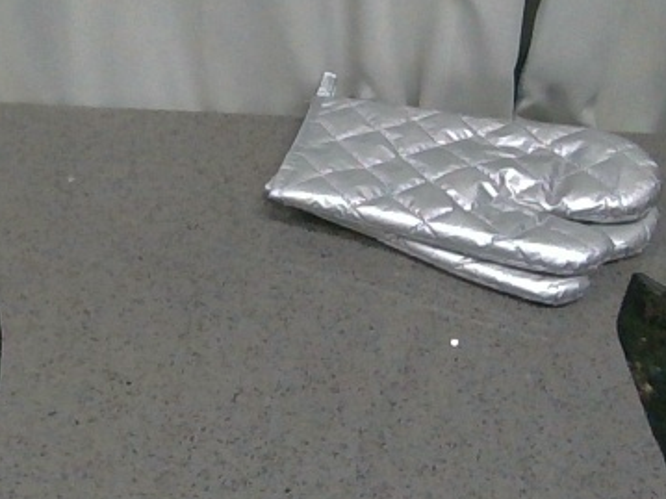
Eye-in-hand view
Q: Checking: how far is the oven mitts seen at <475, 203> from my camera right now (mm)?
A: 494 mm
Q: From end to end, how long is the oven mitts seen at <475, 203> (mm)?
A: 250 mm
